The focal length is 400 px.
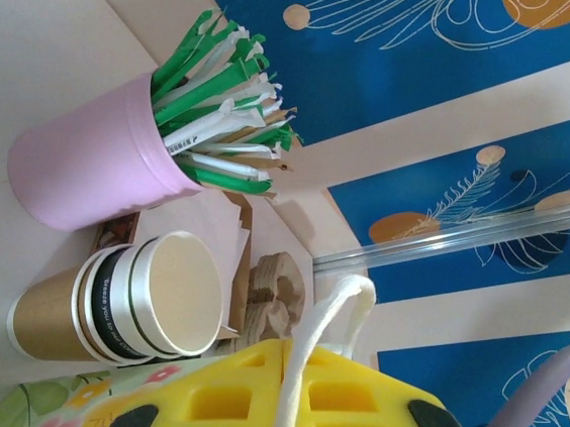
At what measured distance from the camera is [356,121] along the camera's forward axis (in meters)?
0.678

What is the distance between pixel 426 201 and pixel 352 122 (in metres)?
0.287

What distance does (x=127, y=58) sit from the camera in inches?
20.45

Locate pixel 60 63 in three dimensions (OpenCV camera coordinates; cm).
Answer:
(-23.8, -15.9, 41.1)

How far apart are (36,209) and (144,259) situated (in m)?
0.155

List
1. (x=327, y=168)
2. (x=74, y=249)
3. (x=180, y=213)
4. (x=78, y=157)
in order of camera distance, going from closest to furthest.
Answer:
(x=78, y=157)
(x=74, y=249)
(x=180, y=213)
(x=327, y=168)

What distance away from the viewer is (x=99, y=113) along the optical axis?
30.1cm

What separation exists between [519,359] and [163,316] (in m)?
0.772

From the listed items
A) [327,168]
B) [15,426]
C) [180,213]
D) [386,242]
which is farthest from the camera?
[386,242]

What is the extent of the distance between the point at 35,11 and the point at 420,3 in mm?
454

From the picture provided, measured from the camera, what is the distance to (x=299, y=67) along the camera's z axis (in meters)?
0.594

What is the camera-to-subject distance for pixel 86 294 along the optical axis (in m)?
0.257

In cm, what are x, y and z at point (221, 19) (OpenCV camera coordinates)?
(-8.6, -26.3, 53.4)

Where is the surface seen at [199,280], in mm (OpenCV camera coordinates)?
(-64, 50, 299)

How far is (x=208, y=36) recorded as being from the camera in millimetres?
267

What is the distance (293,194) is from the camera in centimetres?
83.8

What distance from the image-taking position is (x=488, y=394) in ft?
2.487

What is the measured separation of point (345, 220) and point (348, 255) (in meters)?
0.143

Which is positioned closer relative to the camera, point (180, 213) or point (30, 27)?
point (30, 27)

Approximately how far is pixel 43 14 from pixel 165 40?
0.178m

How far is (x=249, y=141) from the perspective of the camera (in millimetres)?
349

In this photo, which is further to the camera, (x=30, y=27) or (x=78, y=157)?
(x=30, y=27)

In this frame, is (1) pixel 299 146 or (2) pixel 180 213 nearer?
(2) pixel 180 213
